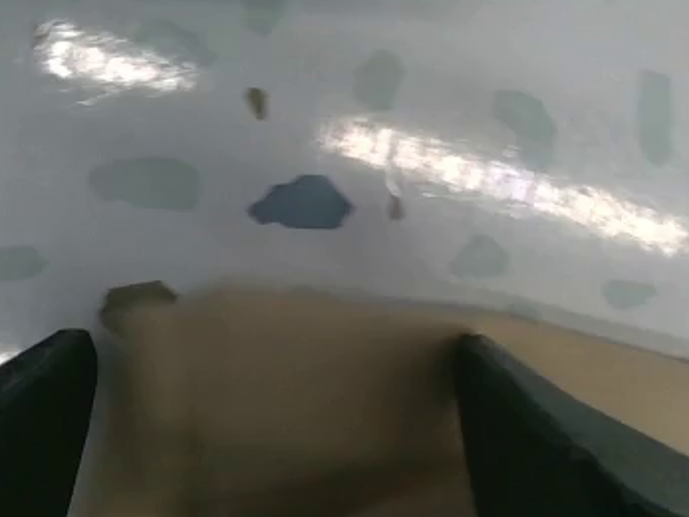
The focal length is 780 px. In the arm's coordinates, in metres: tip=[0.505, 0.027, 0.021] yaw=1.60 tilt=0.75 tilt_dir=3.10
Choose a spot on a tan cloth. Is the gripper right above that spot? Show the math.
Tan cloth: at (284, 460)
Where the gripper would land: (273, 340)
Offset right in the image ≈ 0.002 m
Offset up in the image ≈ -0.025 m
Image right, in the arm's axes = (cos(yaw), sin(yaw)) = (cos(1.60), sin(1.60)) = (-0.029, 1.000)
Image up, in the arm's axes = (-sin(yaw), cos(yaw)) = (-1.000, -0.029)
Move = offset right × image right + offset up × image up = 0.002 × (-0.029, 1.000) + (-0.025) × (-1.000, -0.029) = (0.025, 0.003) m
Goal = tip + move = (0.505, 0.027) + (0.025, 0.003) = (0.530, 0.030) m
Length of the move = √(0.025² + 0.003²) = 0.025 m
Lined up (within 0.02 m)? 0.025 ≥ 0.02, so no
